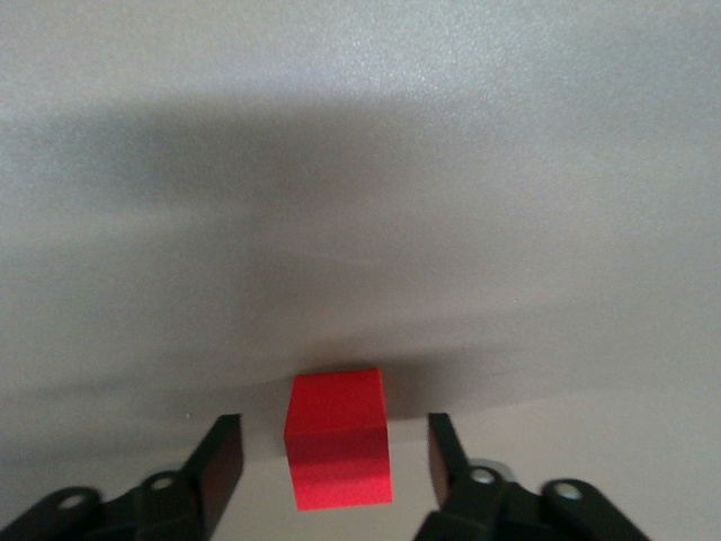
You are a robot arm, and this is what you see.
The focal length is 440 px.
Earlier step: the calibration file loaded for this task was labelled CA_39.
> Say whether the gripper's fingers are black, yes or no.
Yes, they are black.
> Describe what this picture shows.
A red block sits on a plain, light grey surface between the two black fingers of a gripper.
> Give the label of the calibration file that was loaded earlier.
The calibration file was labelled CA_39.
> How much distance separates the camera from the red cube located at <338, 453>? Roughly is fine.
15 centimeters
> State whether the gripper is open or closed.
The gripper is open.
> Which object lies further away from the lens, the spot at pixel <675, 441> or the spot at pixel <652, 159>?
the spot at pixel <675, 441>
